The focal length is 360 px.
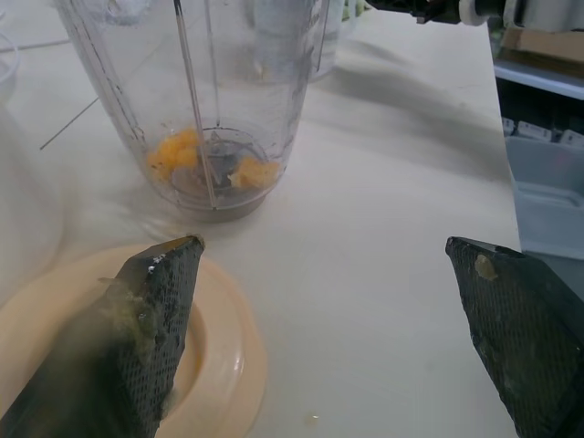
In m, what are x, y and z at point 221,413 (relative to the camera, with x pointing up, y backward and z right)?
(-0.085, -0.159, -0.031)

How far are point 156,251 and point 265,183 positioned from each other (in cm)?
16.7

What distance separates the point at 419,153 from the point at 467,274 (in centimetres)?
24.9

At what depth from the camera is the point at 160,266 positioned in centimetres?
7.1

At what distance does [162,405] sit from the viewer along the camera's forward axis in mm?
70

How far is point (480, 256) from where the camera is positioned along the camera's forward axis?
8.3 cm

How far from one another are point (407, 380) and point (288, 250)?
10.4cm

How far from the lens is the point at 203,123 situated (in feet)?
0.561

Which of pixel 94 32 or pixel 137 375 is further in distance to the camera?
pixel 94 32

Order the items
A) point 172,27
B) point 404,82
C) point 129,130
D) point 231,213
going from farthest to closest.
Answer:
1. point 404,82
2. point 231,213
3. point 129,130
4. point 172,27

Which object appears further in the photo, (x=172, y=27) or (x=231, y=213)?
(x=231, y=213)

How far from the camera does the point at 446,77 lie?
41.0 cm

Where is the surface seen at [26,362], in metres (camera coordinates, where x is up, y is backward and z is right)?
(-0.065, -0.164, -0.121)

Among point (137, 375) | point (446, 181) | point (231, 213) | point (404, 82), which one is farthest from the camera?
point (404, 82)

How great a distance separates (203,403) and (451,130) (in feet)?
1.035

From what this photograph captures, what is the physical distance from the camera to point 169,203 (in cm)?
25.8

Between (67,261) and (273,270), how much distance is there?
0.416 ft

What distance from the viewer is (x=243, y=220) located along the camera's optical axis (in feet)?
0.829

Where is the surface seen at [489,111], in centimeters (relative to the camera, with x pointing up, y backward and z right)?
(11.4, -37.1, 20.6)

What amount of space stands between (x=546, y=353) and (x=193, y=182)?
178mm

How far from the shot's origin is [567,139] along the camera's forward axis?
108.6 centimetres

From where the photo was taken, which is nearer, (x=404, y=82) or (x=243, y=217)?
(x=243, y=217)

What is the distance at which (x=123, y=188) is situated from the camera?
0.264 m
